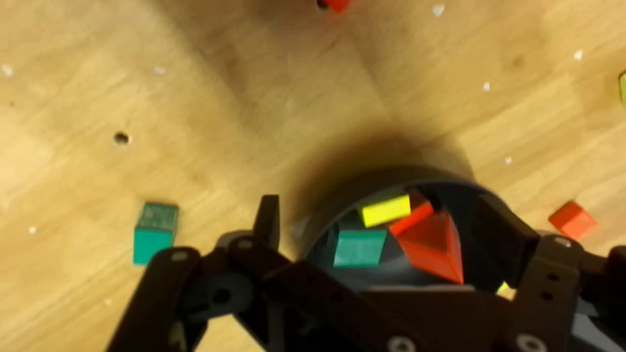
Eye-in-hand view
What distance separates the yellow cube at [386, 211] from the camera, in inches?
That's 10.6 inches.
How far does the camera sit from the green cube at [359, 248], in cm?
Roughly 28.7 centimetres.
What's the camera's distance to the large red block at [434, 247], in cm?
Roughly 26.8 centimetres.
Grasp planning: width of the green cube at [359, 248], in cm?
Probably around 3.9 centimetres.
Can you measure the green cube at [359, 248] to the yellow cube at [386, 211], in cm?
About 4.1 centimetres, straight-line.
